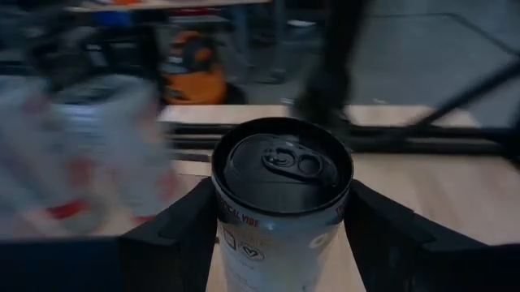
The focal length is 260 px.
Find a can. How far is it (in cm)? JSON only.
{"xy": [282, 166], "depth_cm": 10.0}
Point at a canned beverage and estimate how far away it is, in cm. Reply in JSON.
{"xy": [38, 161], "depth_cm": 20.6}
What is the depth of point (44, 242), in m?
0.035
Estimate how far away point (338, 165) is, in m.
0.102
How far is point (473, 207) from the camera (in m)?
0.425
